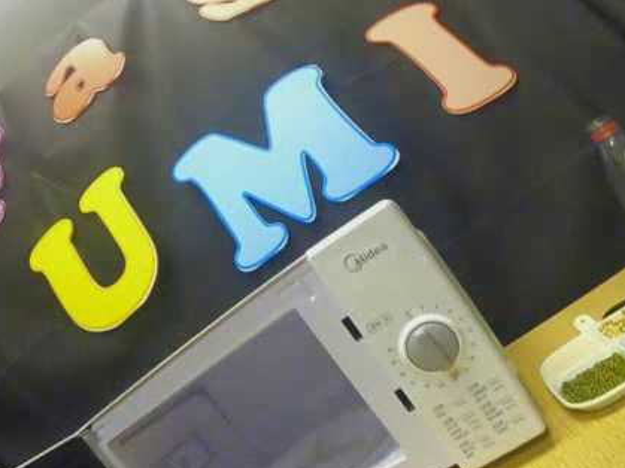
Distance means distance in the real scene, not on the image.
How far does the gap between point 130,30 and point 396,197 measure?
80.7cm

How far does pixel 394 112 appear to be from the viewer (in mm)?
830

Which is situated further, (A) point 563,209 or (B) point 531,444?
(A) point 563,209

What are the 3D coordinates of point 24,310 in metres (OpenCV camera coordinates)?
(-0.655, 0.149, 0.965)

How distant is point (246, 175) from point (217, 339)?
0.555 m

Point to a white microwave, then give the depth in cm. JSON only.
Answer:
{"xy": [352, 382], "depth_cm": 34.4}

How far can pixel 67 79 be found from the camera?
1057 mm

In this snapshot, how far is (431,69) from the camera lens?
0.831 meters

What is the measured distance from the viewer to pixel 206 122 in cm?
91.5

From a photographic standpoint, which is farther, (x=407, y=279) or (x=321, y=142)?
(x=321, y=142)

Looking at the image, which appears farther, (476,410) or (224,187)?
(224,187)

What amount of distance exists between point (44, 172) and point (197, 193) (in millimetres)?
440

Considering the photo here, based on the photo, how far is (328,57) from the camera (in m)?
0.882

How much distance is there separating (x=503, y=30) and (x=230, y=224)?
65.3 cm

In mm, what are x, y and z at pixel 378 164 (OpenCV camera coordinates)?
(106, -138, 818)

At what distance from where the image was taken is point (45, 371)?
924 mm

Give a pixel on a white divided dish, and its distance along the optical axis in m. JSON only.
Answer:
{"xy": [616, 361], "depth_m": 0.353}

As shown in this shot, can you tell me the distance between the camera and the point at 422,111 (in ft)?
2.686

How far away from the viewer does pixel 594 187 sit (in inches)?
28.49
